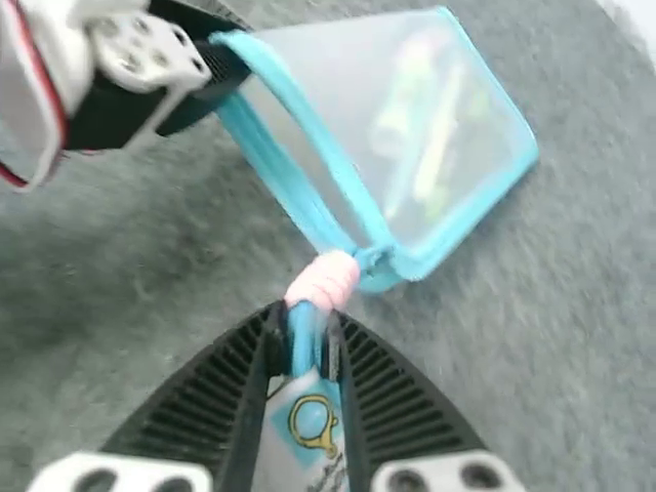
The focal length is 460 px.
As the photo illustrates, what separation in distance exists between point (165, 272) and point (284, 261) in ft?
0.20

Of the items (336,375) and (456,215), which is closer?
(336,375)

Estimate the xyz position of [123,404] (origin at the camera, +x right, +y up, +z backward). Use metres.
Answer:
(-0.100, -0.073, -0.216)

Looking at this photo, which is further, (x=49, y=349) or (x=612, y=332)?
(x=612, y=332)

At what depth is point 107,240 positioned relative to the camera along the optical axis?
237mm

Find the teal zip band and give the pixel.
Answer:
(288, 165)

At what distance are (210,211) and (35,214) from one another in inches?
3.31

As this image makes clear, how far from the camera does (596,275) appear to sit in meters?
0.31

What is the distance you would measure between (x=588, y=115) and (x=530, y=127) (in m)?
0.06

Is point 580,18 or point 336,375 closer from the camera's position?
point 336,375

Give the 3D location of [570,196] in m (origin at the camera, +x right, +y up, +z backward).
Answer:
(0.163, 0.035, -0.326)

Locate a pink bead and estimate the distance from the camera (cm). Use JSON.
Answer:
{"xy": [323, 284], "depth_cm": 14.5}

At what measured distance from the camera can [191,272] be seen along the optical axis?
24.2 centimetres

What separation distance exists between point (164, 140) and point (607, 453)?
0.31 metres

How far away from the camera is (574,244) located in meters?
0.31

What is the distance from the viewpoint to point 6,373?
0.21 meters

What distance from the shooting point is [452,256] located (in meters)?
0.29

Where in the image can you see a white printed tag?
(302, 432)

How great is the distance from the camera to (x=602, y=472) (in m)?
0.27

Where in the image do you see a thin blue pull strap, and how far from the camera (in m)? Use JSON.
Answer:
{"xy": [304, 350], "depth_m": 0.124}

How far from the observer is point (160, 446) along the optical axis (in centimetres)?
7.9
